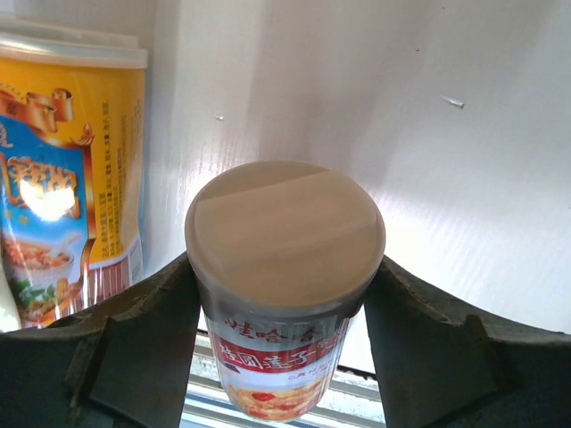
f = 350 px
1. What's the z-distance of the point at <531, 189> from the camera in mm?
176 mm
2. What's the z-distance of the point at <511, 265> from the camera in mm?
194 mm
3. What's the z-distance of the point at <507, 25> from the camera in mm?
149 mm
